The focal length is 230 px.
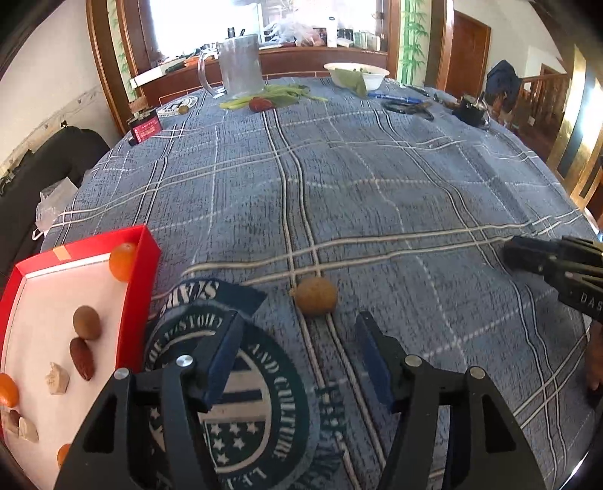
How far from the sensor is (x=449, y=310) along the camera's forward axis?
12.1 centimetres

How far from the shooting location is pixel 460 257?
0.472 ft

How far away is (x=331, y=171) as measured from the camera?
204 mm

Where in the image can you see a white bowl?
[374,81]

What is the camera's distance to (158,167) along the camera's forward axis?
242mm

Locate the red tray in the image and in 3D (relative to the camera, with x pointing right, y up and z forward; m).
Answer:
(145,260), at (-0.105, -0.004, 0.134)

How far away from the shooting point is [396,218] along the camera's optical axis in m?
0.17

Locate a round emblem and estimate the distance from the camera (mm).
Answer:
(241,396), 100 mm

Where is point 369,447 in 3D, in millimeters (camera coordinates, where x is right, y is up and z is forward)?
(34, -93, 80)

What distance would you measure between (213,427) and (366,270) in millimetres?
127

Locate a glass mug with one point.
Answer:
(241, 64)

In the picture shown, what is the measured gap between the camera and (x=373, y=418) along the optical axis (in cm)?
8.9

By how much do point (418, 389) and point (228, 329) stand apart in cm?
7.8

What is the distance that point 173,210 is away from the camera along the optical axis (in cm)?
18.9

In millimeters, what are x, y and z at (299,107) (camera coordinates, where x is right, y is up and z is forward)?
(0, 217, 294)

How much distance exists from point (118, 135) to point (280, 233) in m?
1.55

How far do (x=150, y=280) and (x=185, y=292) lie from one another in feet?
0.13

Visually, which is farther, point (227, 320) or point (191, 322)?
point (191, 322)

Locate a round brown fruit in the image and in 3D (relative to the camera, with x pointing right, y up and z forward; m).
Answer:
(316,296), at (0.009, -0.021, 0.119)

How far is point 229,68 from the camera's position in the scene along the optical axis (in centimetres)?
30.7

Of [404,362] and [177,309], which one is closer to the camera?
[404,362]

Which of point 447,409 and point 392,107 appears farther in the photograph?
point 392,107

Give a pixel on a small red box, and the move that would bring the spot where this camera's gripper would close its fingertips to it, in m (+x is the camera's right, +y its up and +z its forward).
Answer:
(145, 128), offset (-0.262, 0.250, 0.159)
